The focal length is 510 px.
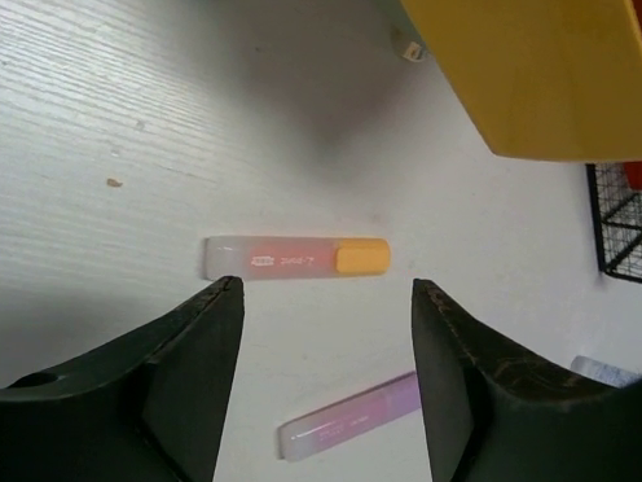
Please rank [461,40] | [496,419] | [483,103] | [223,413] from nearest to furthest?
[496,419] < [223,413] < [461,40] < [483,103]

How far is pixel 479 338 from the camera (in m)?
0.095

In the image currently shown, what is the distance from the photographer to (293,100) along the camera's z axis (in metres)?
0.283

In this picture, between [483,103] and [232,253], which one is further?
[232,253]

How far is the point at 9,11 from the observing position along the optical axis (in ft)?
0.678

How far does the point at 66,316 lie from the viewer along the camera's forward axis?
0.234m

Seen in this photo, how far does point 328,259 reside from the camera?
29.4 centimetres

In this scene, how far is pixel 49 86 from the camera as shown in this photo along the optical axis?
0.715ft

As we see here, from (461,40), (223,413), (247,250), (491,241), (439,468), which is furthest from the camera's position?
(491,241)

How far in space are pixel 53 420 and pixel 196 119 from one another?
21.6 centimetres

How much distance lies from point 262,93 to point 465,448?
0.228 m

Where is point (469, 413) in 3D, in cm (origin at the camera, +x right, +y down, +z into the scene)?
(2.3, 2.7, 7.8)

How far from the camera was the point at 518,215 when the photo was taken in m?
0.414

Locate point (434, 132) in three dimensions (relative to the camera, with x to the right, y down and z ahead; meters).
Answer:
(0.079, -0.075, 0.347)

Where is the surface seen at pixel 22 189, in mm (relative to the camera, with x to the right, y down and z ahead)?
(-125, -22, 218)

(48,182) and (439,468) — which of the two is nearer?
(439,468)

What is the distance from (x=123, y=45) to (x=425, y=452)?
33.8 centimetres

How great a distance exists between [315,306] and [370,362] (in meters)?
0.064

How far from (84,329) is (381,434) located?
0.700 ft

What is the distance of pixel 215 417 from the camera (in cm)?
12.2

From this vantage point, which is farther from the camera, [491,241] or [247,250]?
[491,241]

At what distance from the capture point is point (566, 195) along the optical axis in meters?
0.452

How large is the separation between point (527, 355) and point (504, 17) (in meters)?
0.128
